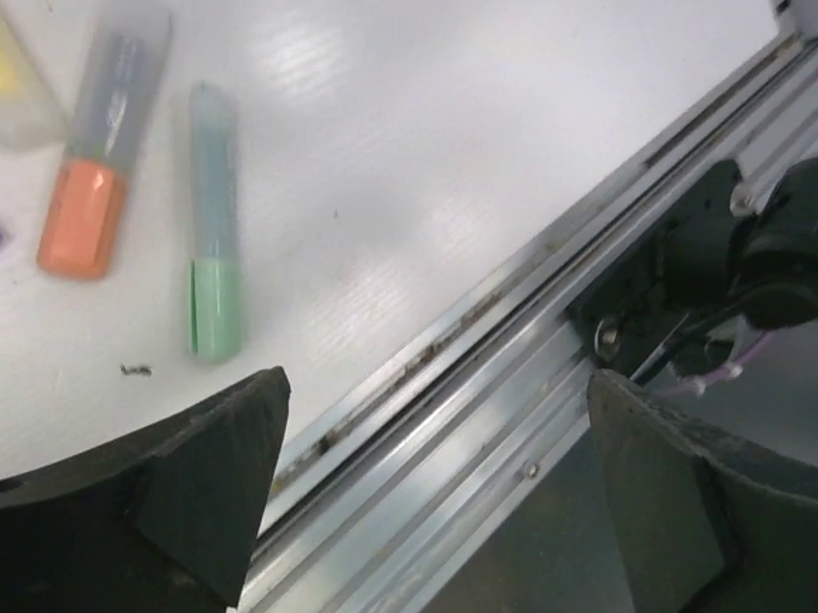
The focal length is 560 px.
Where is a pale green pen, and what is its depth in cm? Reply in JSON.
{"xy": [216, 319], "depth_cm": 24.0}
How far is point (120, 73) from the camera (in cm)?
21.9
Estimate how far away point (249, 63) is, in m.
0.253
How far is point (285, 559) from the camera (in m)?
0.278
